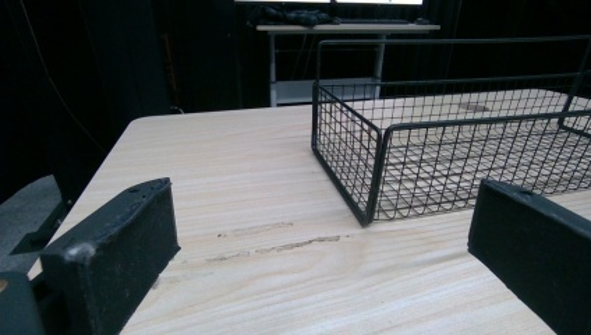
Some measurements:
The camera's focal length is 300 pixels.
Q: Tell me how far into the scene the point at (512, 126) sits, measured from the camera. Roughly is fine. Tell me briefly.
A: Roughly 0.43 m.
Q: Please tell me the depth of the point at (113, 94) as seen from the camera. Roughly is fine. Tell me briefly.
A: 1.26 m or so.
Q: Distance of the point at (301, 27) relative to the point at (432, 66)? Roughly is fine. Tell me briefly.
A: Somewhere around 0.84 m.
